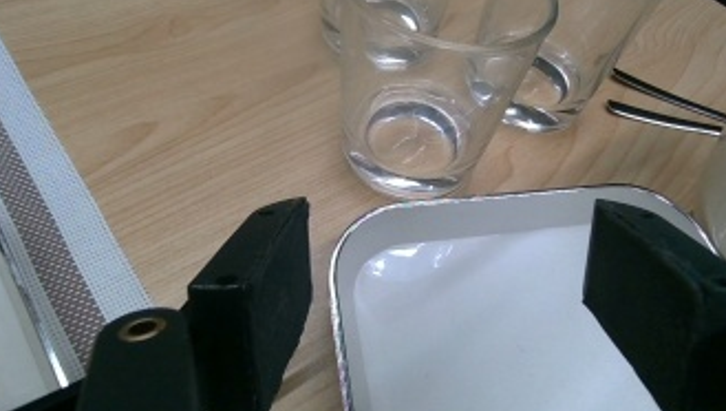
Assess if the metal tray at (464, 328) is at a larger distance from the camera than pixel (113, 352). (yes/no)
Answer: Yes
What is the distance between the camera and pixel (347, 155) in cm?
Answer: 20.9 centimetres
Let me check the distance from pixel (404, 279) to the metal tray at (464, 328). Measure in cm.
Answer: 2.8 centimetres
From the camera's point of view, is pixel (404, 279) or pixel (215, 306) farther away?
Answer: Pixel (404, 279)
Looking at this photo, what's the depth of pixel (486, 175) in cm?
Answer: 22.0 centimetres
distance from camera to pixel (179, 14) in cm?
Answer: 26.2 centimetres
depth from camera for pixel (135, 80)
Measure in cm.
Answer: 23.1 centimetres
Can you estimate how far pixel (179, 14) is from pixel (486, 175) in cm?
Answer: 18.2 centimetres
